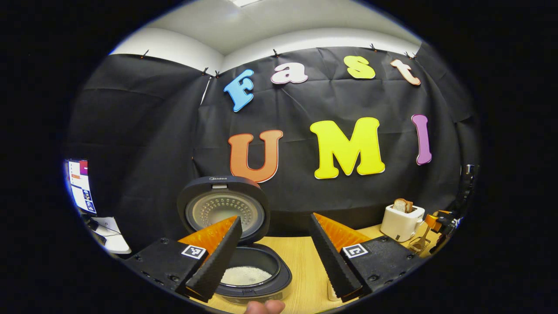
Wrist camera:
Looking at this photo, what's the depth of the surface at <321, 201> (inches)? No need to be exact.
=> 23in
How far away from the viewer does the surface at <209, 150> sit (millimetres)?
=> 782mm
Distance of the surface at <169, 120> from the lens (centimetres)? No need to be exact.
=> 66cm
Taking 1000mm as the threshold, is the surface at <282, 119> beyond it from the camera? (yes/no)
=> no
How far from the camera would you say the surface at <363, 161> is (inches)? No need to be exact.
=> 21in
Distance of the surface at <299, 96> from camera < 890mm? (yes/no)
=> yes
